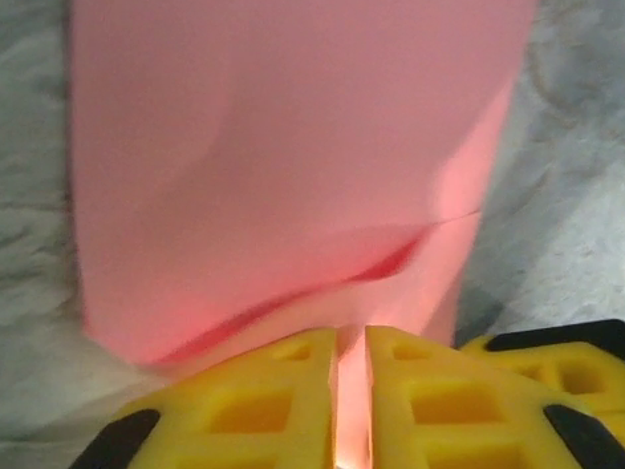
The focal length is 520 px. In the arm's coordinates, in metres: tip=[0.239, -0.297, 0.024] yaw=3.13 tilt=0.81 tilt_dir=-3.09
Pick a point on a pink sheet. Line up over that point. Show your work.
Pink sheet: pixel (303, 11)
Spot straight below the gripper: (308, 327)
Gap right in the image ≈ 0.000 m
Gap up in the image ≈ 0.059 m
Image right, in the arm's axes = (cos(yaw), sin(yaw)) = (cos(3.13), sin(3.13)) = (-1.000, 0.012)
Image up, in the arm's axes = (-sin(yaw), cos(yaw)) = (-0.012, -1.000)
Move = gap right × image right + gap up × image up = 0.000 × (-1.000, 0.012) + 0.059 × (-0.012, -1.000) = (-0.001, -0.059) m
New position = tip + move = (0.239, -0.297) + (-0.001, -0.059) = (0.238, -0.356) m
Distance to move = √((-0.001)² + (-0.059)²) = 0.059 m
Lined up before moving (within 0.02 m)? 0.059 ≥ 0.02, so no
